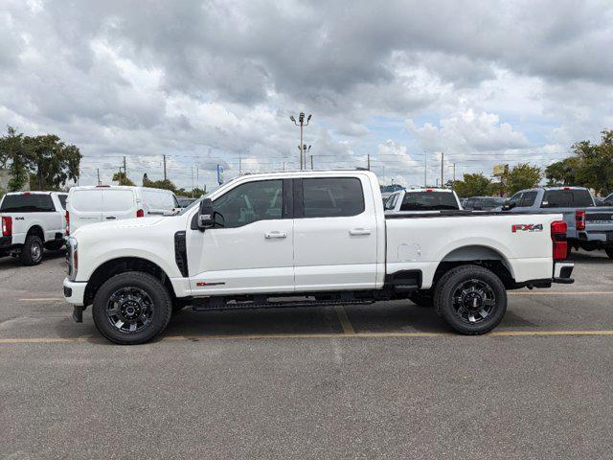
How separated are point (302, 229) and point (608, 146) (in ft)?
155

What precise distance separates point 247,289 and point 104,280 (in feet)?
5.73

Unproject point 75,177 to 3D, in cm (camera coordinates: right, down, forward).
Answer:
(-2782, -628, 6122)

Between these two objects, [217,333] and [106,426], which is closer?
[106,426]

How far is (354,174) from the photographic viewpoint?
584 cm

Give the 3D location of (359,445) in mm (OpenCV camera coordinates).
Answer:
(346, 1398, 3309)

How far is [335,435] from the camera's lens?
3.44 m

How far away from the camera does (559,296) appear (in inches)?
317

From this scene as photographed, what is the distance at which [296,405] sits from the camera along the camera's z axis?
392 centimetres

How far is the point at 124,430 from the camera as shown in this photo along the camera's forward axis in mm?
3545

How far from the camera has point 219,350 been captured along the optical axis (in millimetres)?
5371

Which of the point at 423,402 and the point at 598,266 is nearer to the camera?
the point at 423,402

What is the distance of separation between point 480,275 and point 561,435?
2452mm

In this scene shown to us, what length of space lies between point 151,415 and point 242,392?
75cm

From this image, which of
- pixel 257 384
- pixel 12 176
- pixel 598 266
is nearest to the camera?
pixel 257 384

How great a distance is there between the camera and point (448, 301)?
5660mm

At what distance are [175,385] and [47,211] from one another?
438 inches

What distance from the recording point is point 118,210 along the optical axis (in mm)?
12016

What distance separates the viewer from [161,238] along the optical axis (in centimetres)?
549

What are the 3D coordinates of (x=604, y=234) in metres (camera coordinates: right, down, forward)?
(6.69, 0.10, 11.42)

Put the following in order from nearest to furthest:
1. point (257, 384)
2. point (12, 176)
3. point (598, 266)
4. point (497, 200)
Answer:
point (257, 384) < point (598, 266) < point (497, 200) < point (12, 176)

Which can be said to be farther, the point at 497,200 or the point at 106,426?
the point at 497,200

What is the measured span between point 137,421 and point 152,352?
167 cm
